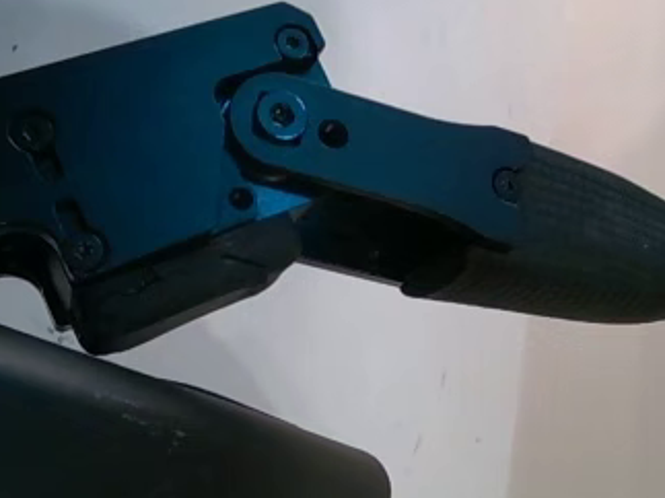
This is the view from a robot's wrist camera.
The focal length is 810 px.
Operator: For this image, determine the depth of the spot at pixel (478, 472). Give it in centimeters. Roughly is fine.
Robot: Approximately 51 centimeters
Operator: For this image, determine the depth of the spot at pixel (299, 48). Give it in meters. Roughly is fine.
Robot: Approximately 0.09 meters
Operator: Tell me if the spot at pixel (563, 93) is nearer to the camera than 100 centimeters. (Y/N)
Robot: Y
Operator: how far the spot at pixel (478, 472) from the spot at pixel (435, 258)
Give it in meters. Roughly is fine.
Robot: Approximately 0.45 meters
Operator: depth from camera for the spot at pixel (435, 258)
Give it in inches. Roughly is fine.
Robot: Approximately 4 inches
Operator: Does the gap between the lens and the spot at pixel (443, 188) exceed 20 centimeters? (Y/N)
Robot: N
